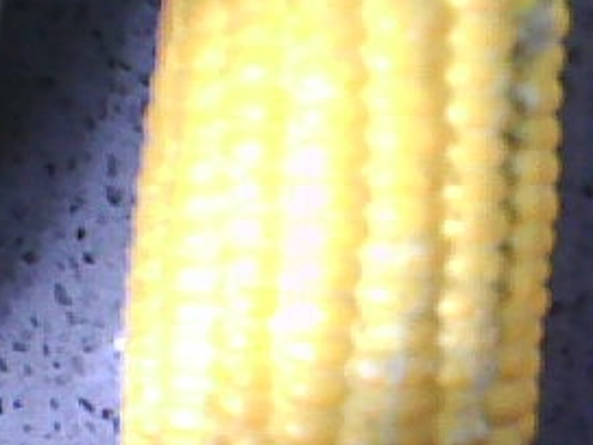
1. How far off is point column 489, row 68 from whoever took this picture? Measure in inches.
4.0
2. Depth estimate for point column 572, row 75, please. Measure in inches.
5.4
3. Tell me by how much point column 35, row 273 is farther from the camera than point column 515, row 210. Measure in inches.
2.2
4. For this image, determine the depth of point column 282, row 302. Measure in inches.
3.9
